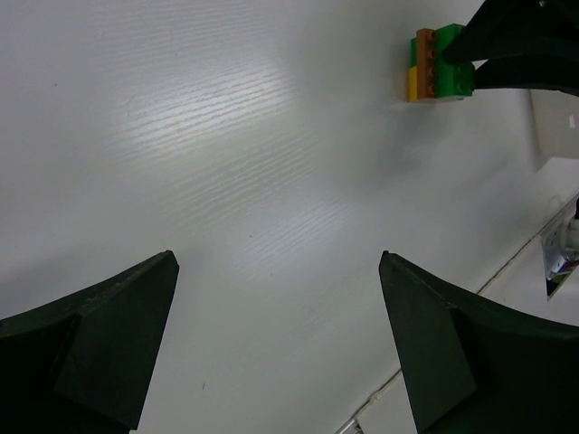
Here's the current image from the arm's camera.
Measured left/right from the fingertips, the green lego at (455, 79) sits 16.0 cm right.
Along the gripper's pointing direction, the green lego at (455, 79) lies ahead of the fingertips by 22.6 cm.
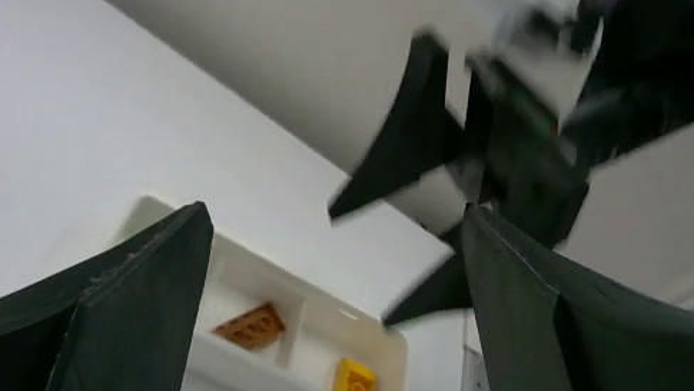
Measured left/right from the fingertips, the yellow-orange lego at (355, 380) sits 0.4 cm right.
Along the gripper's pointing direction, the yellow-orange lego at (355, 380) lies ahead of the fingertips by 8.7 cm.
